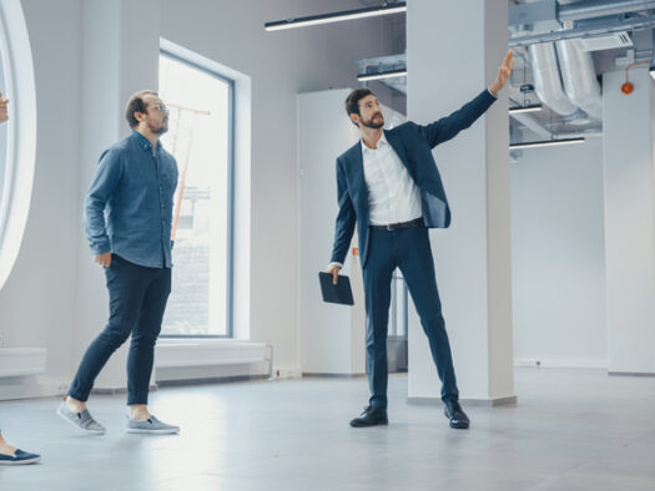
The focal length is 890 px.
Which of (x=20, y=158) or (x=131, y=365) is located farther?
(x=20, y=158)

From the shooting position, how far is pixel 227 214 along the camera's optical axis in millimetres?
8549

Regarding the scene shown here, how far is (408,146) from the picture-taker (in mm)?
4039

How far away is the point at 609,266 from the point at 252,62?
15.4ft

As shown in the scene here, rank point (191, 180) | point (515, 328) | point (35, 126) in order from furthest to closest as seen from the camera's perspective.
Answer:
point (515, 328) → point (191, 180) → point (35, 126)

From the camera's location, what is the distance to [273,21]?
27.6 ft

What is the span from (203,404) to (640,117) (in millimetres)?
6962

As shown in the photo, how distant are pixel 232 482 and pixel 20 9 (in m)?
4.55

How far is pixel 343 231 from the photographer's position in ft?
13.6

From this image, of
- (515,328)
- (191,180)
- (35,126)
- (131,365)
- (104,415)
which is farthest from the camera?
(515,328)

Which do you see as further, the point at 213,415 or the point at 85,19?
the point at 85,19

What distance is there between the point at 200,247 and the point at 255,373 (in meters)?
1.30

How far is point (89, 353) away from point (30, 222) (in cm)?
265

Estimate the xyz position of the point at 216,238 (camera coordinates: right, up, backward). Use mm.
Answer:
(-1053, 65, -8437)

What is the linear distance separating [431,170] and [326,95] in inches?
211

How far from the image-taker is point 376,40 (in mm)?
11310

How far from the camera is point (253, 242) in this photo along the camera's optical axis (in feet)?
28.1

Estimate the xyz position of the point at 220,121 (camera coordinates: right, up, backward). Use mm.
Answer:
(-1019, 1179, -8453)

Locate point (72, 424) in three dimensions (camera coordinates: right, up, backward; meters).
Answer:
(-1.04, -0.73, -3.62)

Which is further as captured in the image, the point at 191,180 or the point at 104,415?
the point at 191,180

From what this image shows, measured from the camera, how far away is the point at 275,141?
8924 millimetres

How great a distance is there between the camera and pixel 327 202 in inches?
357

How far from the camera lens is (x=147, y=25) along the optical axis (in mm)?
6628
